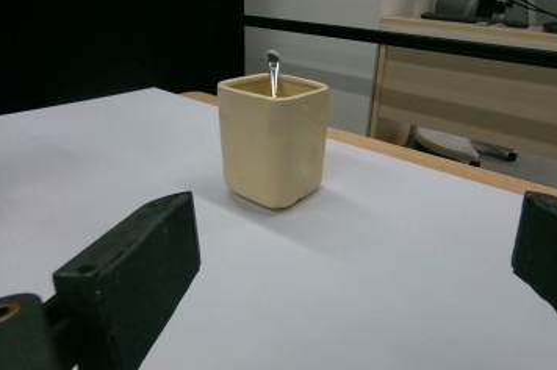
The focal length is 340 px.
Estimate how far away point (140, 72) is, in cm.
147.9
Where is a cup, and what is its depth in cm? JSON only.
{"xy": [273, 128], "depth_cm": 27.7}
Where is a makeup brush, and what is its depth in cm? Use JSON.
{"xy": [273, 55], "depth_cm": 34.3}
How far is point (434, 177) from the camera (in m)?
0.411
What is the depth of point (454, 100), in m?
1.375
